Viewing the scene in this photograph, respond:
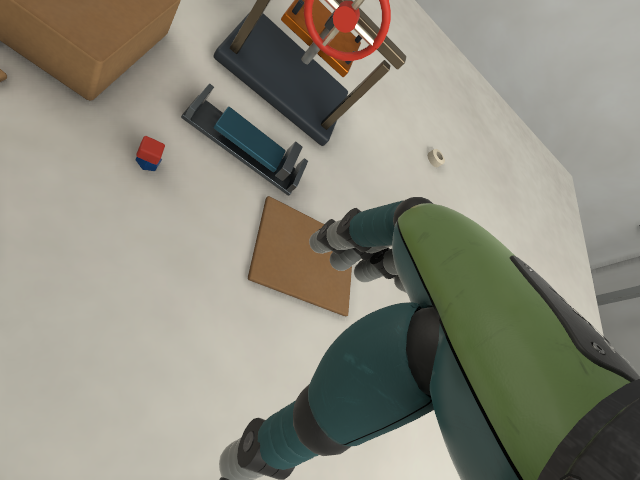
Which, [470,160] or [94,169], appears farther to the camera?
[470,160]

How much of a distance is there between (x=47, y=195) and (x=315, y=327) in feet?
1.101

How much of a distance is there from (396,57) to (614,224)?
1990 millimetres

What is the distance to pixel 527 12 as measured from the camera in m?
1.351

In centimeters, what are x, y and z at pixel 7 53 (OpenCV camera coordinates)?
(-33.0, -19.7, 40.6)

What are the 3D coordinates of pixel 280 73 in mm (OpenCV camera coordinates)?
(-65, -273, 630)

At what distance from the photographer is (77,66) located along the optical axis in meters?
0.401

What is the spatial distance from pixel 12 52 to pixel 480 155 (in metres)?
1.000

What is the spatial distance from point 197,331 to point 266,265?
0.119m

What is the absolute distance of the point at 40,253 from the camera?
14.08 inches

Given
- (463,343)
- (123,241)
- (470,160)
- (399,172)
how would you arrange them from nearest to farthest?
(463,343), (123,241), (399,172), (470,160)

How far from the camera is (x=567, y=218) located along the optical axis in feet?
4.239

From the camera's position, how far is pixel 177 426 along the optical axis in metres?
0.372

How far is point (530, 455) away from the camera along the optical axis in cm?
6.4

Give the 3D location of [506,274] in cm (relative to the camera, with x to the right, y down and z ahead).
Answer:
(4.6, 0.9, 9.6)

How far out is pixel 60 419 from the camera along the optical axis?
0.323 meters

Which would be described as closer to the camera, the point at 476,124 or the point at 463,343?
the point at 463,343

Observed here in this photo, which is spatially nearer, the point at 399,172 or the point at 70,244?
the point at 70,244

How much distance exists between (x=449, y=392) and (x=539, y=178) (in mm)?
1401

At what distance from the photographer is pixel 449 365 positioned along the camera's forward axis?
3.28 inches

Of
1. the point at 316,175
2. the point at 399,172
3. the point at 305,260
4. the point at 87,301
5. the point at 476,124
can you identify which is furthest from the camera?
the point at 476,124

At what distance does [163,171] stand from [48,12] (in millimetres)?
182

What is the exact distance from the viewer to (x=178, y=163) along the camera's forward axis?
48.0cm
